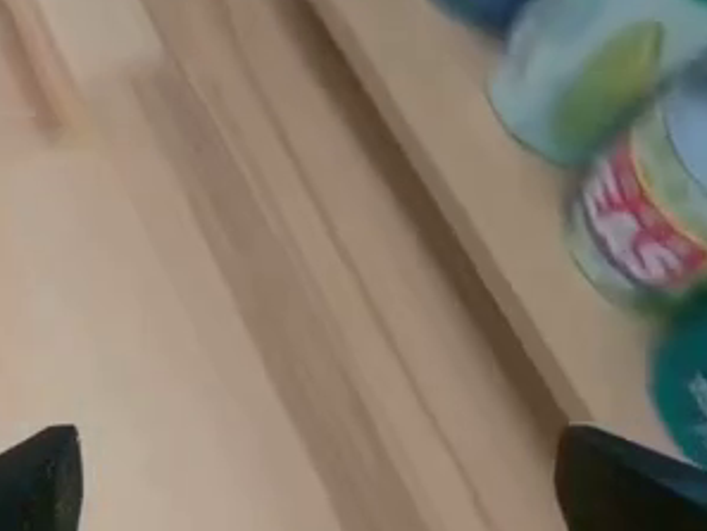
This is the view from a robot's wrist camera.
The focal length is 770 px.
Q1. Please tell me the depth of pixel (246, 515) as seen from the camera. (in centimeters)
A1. I'd estimate 24.6 centimeters.

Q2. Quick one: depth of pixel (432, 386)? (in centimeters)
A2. Roughly 29.1 centimeters from the viewpoint.

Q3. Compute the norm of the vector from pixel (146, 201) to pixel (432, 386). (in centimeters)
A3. About 12.9 centimeters, straight-line.

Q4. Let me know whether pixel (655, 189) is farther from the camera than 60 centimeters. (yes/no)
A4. no

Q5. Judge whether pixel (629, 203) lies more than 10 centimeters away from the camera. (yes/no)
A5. yes

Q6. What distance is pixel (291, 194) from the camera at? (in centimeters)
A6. The depth is 31.4 centimeters.

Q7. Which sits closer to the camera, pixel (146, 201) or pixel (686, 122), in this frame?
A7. I'd say pixel (686, 122).

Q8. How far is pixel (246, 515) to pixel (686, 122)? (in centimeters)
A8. 18.4 centimeters or so.

